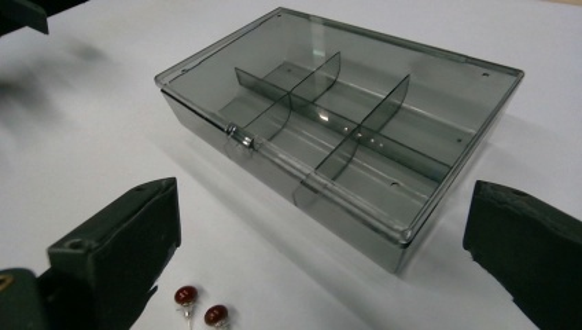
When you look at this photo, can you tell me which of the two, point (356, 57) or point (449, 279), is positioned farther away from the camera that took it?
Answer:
point (356, 57)
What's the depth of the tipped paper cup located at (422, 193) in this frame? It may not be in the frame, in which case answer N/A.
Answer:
N/A
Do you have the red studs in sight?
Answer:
yes
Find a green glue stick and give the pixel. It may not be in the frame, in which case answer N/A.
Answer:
N/A
